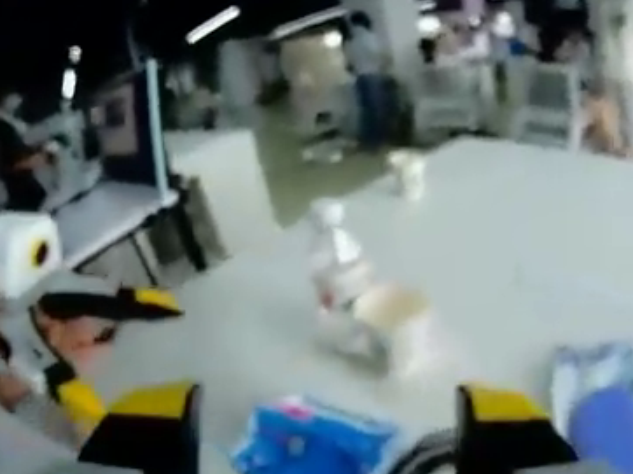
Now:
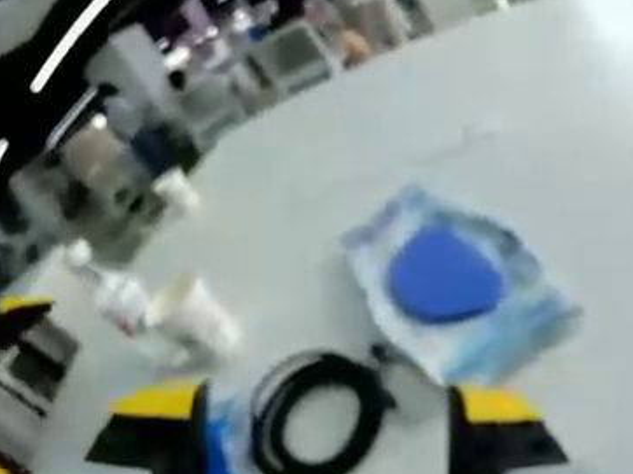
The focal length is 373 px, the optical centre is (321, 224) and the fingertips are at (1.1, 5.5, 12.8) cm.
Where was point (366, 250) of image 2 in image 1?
[568, 372]
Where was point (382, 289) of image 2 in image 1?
[564, 414]
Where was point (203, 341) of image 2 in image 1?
[392, 356]
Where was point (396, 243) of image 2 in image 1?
[594, 383]
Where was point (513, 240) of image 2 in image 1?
out of view
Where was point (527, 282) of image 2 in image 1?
out of view
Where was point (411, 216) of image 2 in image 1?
[615, 367]
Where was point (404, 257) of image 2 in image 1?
[593, 400]
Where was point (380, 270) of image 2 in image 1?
[571, 396]
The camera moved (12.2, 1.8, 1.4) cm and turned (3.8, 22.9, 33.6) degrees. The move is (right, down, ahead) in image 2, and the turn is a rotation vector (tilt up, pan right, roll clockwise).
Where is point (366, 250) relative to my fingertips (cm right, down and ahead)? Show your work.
Same point in image 1: (568, 372)
Lens distortion: too large to triangulate
Estimated depth ~ 35.1 cm
Right of the camera = (x - centre x) * depth / focal length = (366 - 321) * 35.1 / 373 = 4.2 cm
Down from the camera = (y - centre y) * depth / focal length = (250 - 224) * 35.1 / 373 = 2.4 cm
Offset = (right, down, depth) - fingertips = (4.2, 2.4, 35.1) - (1.1, 5.5, 12.8) = (3.1, -3.1, 22.3) cm
Between the fingers? no
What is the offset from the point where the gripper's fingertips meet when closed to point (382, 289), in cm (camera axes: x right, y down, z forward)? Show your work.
Same point in image 1: (564, 414)
Lens distortion: too large to triangulate
Estimated depth ~ 30.5 cm
Right of the camera = (x - centre x) * depth / focal length = (382 - 321) * 30.5 / 373 = 5.0 cm
Down from the camera = (y - centre y) * depth / focal length = (289 - 224) * 30.5 / 373 = 5.3 cm
Offset = (right, down, depth) - fingertips = (5.0, 5.3, 30.5) - (1.1, 5.5, 12.8) = (3.9, -0.2, 17.7) cm
Between the fingers? no
